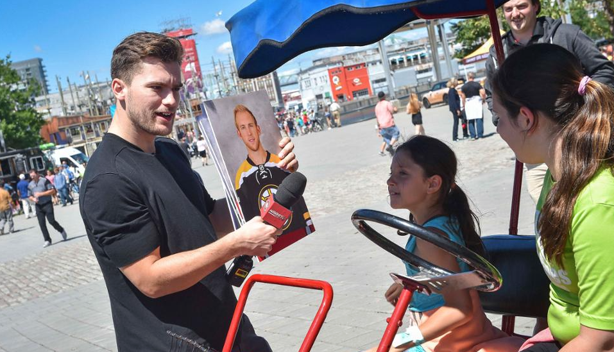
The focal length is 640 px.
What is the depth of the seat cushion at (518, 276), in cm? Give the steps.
Edges: (514, 235), (514, 316)
Physical size ~ 33.3 cm
Apparent size = 316 - 235 = 81 px
Distance from the camera = focal length * physical size / apparent size = 640 * 33.3 / 81 = 263.1 cm
